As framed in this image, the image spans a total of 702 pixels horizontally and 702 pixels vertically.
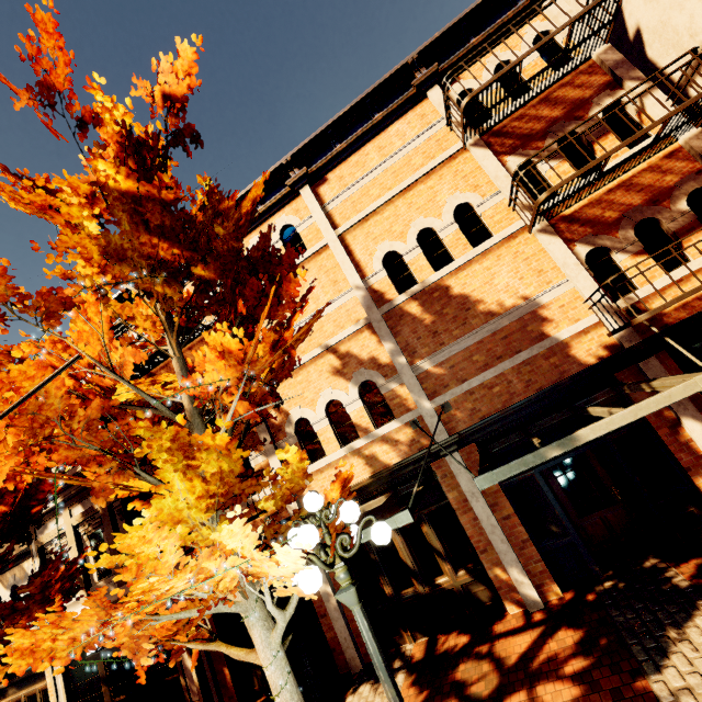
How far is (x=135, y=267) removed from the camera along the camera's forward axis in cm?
486

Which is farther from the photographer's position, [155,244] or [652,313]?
[652,313]

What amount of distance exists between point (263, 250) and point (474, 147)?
5.57 m

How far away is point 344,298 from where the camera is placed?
892 cm

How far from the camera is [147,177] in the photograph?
4.75 m

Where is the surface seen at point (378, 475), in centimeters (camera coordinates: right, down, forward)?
(63, 279, 786)

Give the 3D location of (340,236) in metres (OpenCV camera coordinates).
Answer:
(-0.27, -3.01, 9.23)

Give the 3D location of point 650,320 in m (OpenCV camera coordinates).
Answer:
(5.68, -0.57, 6.65)

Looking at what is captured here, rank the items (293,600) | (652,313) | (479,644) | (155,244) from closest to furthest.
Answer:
(293,600), (155,244), (652,313), (479,644)

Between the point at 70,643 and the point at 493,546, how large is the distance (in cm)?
678

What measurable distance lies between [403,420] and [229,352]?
15.7ft

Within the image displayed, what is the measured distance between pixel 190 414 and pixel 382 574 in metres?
5.72

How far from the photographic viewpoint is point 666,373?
20.8 feet

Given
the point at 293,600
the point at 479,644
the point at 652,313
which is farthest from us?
the point at 479,644

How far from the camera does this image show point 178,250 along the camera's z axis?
16.1 ft

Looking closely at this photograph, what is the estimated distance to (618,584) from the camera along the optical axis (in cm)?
609

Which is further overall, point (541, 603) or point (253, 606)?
point (541, 603)

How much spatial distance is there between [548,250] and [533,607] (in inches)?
274

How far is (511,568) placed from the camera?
22.2 ft

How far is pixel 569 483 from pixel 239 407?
7.44m

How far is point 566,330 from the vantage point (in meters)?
7.04

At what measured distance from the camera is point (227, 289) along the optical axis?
520 centimetres

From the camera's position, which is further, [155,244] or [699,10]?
[699,10]
